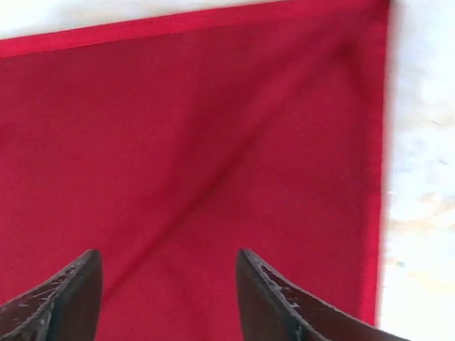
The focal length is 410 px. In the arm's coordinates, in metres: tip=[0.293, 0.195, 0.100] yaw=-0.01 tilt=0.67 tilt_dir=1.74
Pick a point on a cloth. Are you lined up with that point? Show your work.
Cloth: pixel (168, 137)
Spot straight below the gripper: (191, 206)
Error right in the picture: about -0.012 m
Error up in the picture: about 0.039 m
Picture right, in the arm's axes = (cos(yaw), sin(yaw)) = (cos(-0.01), sin(-0.01)) = (1.000, -0.010)
Picture up, in the arm's axes = (-sin(yaw), cos(yaw)) = (0.010, 1.000)
Move = error right * picture right + error up * picture up = -0.012 * (1.000, -0.010) + 0.039 * (0.010, 1.000) = (-0.012, 0.039) m
New position = tip + move = (0.293, 0.195) + (-0.012, 0.039) = (0.281, 0.234) m
Length of the move = sqrt((-0.012)^2 + 0.039^2) = 0.041 m
Lined up (within 0.02 m)? 0.041 >= 0.02, so no
